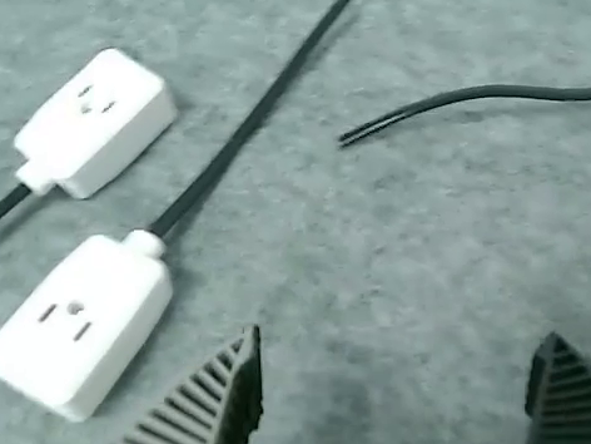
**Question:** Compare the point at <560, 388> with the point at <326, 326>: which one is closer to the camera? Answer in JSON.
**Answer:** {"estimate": "point at <560, 388>"}

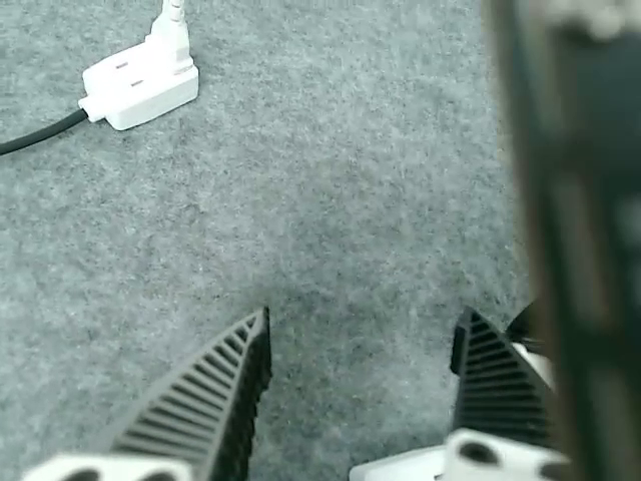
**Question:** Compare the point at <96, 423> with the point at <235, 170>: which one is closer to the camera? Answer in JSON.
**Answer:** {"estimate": "point at <96, 423>"}

